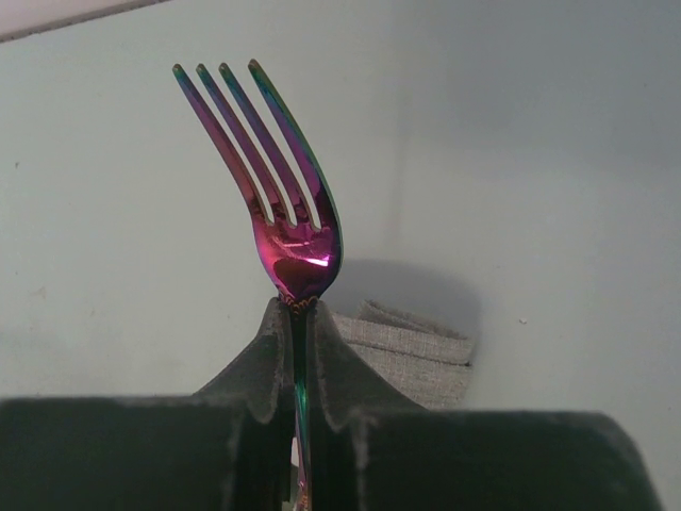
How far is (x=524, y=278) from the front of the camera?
19.9cm

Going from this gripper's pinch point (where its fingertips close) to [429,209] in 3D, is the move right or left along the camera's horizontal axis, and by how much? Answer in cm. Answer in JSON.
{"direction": "right", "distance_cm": 5.3}

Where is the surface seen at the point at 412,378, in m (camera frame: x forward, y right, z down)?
(0.191, 0.029, 0.050)

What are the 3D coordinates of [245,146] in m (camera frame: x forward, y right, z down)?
(0.121, -0.026, -0.029)

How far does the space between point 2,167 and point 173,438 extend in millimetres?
367

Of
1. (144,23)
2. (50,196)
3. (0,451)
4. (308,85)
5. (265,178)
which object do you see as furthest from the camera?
(50,196)

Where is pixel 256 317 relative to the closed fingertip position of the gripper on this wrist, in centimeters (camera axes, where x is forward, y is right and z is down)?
(9.2, -3.2, 1.6)

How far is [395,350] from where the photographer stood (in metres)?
0.192

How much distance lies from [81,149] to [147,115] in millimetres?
57

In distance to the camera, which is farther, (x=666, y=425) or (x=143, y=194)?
(x=143, y=194)

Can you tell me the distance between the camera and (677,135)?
0.597ft

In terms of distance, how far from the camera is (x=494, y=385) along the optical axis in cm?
20.3

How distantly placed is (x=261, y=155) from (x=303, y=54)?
0.437ft

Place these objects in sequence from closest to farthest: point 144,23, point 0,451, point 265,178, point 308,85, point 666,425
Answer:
point 0,451, point 265,178, point 666,425, point 308,85, point 144,23

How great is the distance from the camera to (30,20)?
287 mm

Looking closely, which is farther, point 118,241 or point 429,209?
point 118,241

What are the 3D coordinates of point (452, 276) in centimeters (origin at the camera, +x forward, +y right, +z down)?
(20.8, 4.9, 0.9)

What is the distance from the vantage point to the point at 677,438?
18.2 centimetres

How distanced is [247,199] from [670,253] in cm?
16.2

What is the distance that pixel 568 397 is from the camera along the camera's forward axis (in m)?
0.194

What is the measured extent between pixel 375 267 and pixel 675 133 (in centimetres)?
12.8

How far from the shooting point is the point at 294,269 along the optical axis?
12.6 centimetres

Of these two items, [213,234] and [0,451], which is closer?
[0,451]

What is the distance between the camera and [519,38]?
0.654ft

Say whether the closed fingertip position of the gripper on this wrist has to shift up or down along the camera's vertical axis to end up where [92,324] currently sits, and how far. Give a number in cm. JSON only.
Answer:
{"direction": "down", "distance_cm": 2.7}

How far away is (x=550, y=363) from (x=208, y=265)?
0.570 feet

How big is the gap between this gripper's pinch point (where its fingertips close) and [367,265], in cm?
7.7
